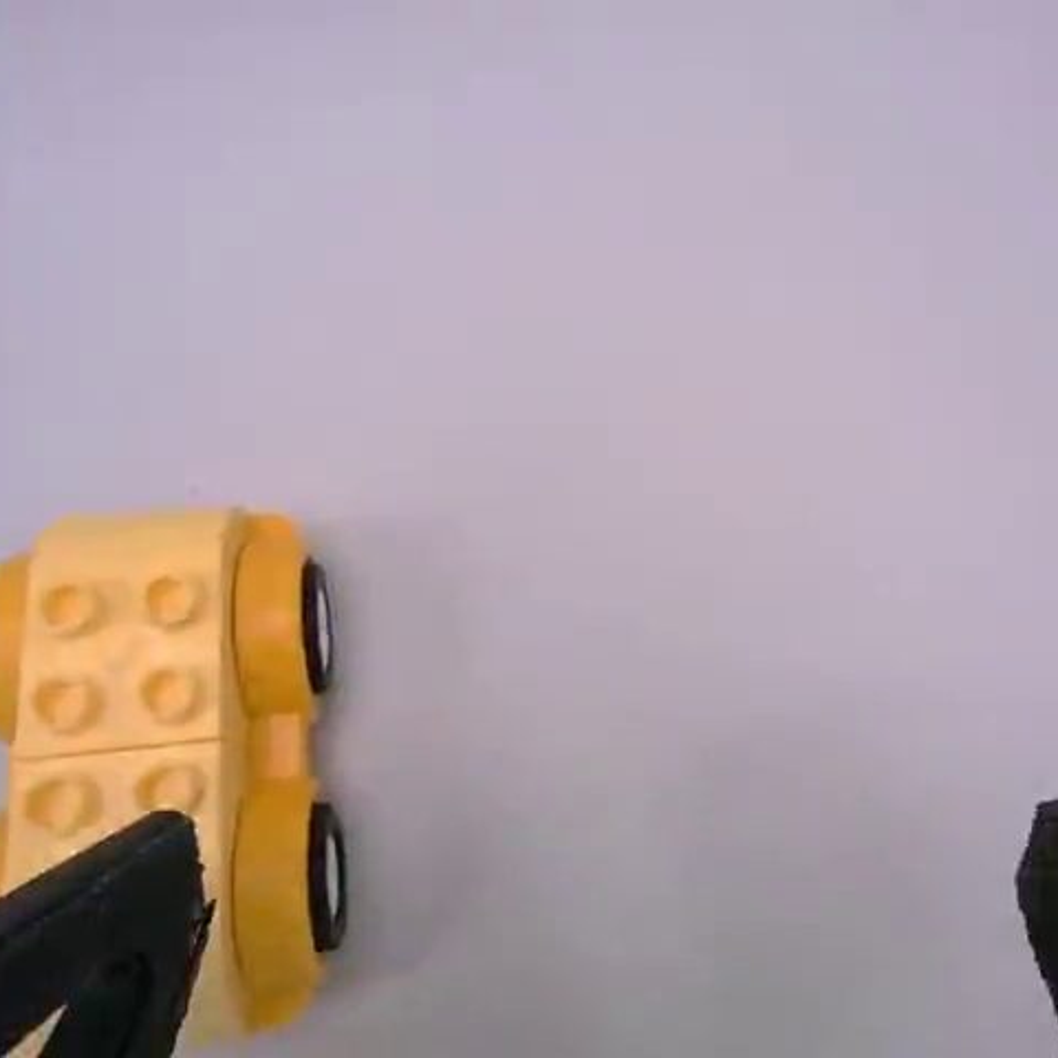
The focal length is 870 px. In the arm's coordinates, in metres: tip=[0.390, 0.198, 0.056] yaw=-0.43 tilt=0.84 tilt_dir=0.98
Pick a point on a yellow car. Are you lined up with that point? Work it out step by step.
Yellow car: pixel (155, 660)
Where the gripper would land if it went straight down: (541, 866)
Offset right in the picture ≈ -0.069 m
Offset up in the picture ≈ 0.031 m
Picture right, in the arm's axes = (cos(yaw), sin(yaw)) = (cos(-0.43), sin(-0.43)) = (0.909, -0.417)
Picture up, in the arm's axes = (-sin(yaw), cos(yaw)) = (0.417, 0.909)
Move = offset right × picture right + offset up × picture up = -0.069 × (0.909, -0.417) + 0.031 × (0.417, 0.909) = (-0.050, 0.057) m
Target = tip + move = (0.390, 0.198) + (-0.050, 0.057) = (0.340, 0.255) m
Distance to move = √((-0.050)² + 0.057²) = 0.076 m
Lined up (within 0.02 m)? 0.076 ≥ 0.02, so no
